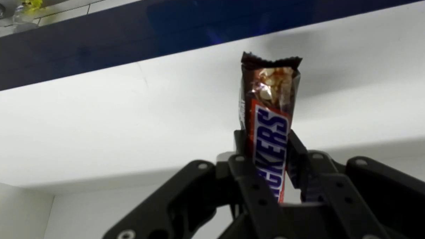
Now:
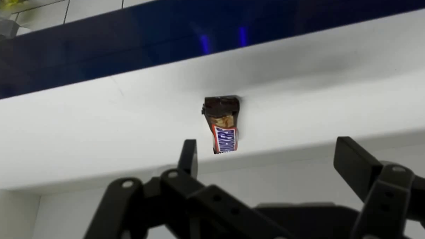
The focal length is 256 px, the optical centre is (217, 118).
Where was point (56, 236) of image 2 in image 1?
[68, 236]
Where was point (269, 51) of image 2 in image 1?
[302, 37]
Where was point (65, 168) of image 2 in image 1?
[81, 166]
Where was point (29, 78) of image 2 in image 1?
[53, 65]
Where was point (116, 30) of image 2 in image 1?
[142, 18]
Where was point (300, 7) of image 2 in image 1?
out of view
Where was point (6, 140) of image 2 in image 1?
[25, 132]
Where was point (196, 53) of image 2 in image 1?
[225, 39]
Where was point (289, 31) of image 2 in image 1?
[325, 15]
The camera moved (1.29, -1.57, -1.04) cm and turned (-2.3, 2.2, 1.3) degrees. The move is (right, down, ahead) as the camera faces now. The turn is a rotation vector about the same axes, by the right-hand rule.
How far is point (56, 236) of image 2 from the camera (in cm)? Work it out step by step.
Same point in image 1: (68, 236)
Lens distortion: small
Corrected for the turn = (68, 236) rotated by (2.3, -2.2, -1.3) degrees = (60, 230)
Parallax in y = 230 - 236 = -6 px, too small to triangulate
Depth by eye ≈ 49.3 cm
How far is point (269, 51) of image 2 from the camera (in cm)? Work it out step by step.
Same point in image 1: (302, 37)
Lens distortion: small
Corrected for the turn = (302, 37) rotated by (2.3, -2.2, -1.3) degrees = (290, 25)
Parallax in y = 25 - 51 = -26 px
Pixels from centre = 25 - 118 = -93 px
Depth = (focal length × move down - pixels from centre × move ahead) / parallax = (256 × (-1.57) - (-93) × (-1.04)) / (-26) = (-401.92 - 96.72) / (-26) = -498.64 / (-26) = 19.2 cm
